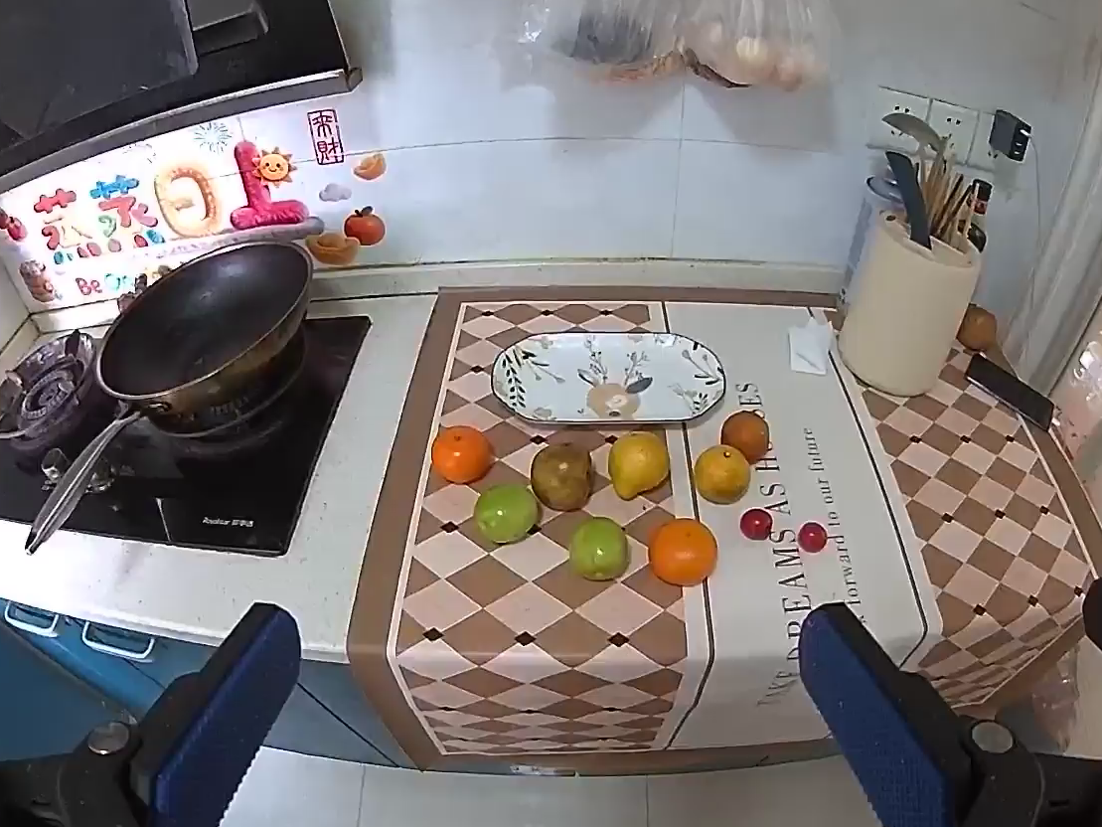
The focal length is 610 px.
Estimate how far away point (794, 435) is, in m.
0.671
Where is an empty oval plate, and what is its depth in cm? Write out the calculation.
Location: (609, 377)
Edges: (490, 379), (728, 377)
Apparent size = sqrt((728 - 490)**2 + (379 - 377)**2) = 238 px
Actual size ~ 28.5 cm
Distance = focal length * actual size / apparent size = 610 * 28.5 / 238 = 73.0 cm
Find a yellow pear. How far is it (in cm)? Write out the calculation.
Location: (639, 463)
Edges: (634, 431), (642, 495)
Apparent size = sqrt((642 - 634)**2 + (495 - 431)**2) = 64 px
Actual size ~ 6.5 cm
Distance = focal length * actual size / apparent size = 610 * 6.5 / 64 = 62.0 cm
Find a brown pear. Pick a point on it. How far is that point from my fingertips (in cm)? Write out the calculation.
Where the fingertips would meet: pixel (545, 587), depth ~ 13.1 cm
Brown pear: pixel (562, 476), depth ~ 58.7 cm
Ahead = object depth - fingertip depth = 58.7 - 13.1 = 45.6 cm
Right of the fingertips ~ 1.6 cm
Down from the fingertips ~ 1.2 cm
Straight-line distance = sqrt(ahead**2 + right**2 + down**2) = sqrt(45.6**2 + 1.6**2 + 1.2**2) = 45.6 cm
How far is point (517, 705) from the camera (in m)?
0.560
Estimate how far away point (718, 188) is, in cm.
76.9
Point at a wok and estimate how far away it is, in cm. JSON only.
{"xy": [207, 329], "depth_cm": 74.6}
